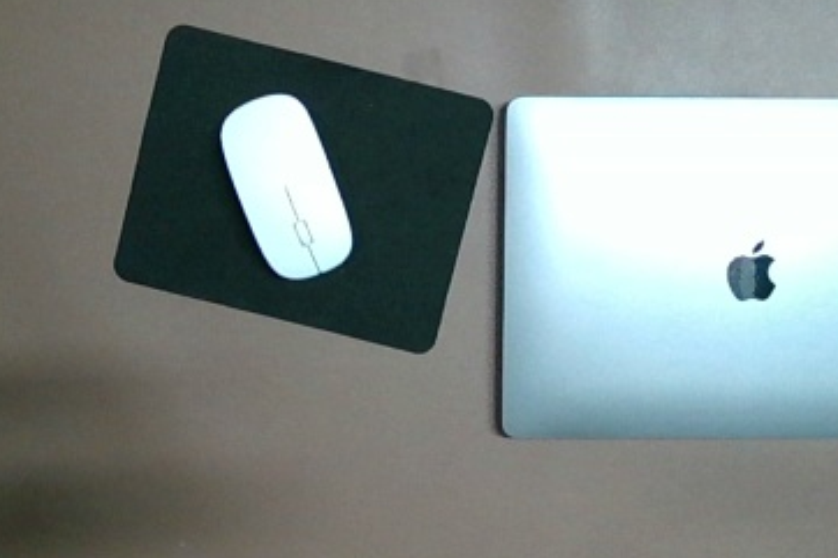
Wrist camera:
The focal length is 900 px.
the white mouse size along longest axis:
0.109 meters
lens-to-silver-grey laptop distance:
0.549 meters
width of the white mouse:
0.056 meters
